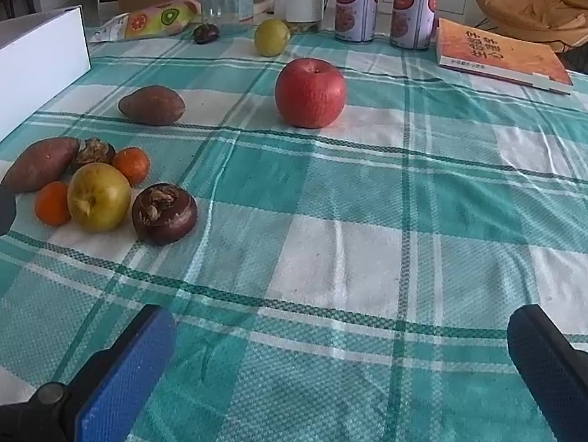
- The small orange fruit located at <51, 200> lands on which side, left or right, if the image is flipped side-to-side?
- Right
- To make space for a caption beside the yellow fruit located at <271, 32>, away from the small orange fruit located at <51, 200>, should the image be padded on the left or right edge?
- Right
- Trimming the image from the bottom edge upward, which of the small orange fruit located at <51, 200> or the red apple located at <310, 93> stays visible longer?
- The red apple
